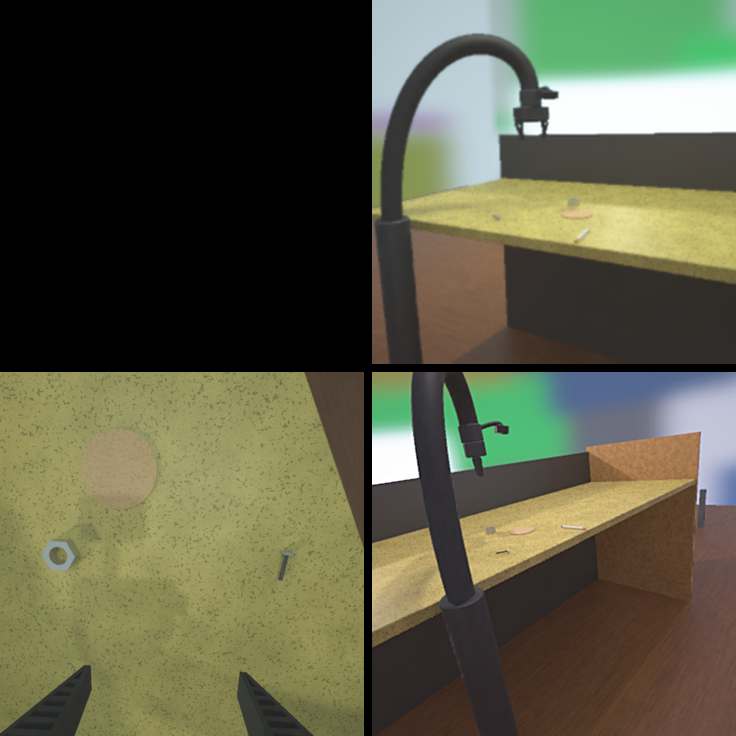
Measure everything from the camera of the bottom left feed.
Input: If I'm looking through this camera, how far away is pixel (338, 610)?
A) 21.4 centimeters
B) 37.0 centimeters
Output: B)
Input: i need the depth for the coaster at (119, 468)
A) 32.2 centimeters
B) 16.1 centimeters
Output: A)
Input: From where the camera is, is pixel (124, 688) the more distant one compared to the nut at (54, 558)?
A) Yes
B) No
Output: A)
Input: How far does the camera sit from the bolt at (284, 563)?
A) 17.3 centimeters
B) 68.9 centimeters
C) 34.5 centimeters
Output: C)
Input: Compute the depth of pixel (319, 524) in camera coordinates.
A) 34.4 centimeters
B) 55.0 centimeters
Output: A)
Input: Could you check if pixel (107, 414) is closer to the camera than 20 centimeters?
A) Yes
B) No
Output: B)
